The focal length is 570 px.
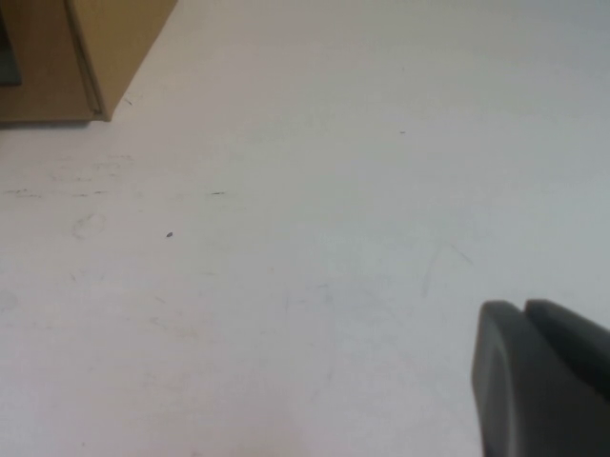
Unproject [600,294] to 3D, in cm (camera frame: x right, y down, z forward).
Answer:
(15.0, 3.0, 28.8)

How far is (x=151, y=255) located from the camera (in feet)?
1.080

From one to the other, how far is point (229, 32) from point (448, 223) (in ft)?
1.131

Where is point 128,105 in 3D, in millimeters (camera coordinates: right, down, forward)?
(-137, -106, 470)

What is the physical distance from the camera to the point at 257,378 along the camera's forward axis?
0.261m

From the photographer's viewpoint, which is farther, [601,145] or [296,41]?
[296,41]

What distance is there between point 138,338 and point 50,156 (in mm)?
198

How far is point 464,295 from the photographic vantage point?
292mm

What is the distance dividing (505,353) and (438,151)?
1.066ft

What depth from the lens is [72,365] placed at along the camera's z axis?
27.3 cm

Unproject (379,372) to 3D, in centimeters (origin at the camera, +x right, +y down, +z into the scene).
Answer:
(3.7, 6.2, 26.0)

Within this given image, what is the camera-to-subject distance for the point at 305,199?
1.184 ft

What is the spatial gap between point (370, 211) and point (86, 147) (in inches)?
8.60

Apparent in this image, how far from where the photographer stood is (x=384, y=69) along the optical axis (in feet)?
1.621

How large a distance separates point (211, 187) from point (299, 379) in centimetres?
16.2

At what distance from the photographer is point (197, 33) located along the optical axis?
0.576m

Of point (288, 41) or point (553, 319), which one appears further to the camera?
point (288, 41)

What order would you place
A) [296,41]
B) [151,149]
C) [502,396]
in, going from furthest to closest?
[296,41] → [151,149] → [502,396]

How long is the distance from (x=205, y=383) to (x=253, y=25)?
429mm

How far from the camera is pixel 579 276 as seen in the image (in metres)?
0.298

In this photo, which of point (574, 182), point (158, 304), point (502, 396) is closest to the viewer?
point (502, 396)

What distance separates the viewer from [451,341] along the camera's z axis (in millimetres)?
271

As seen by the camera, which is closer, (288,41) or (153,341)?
(153,341)
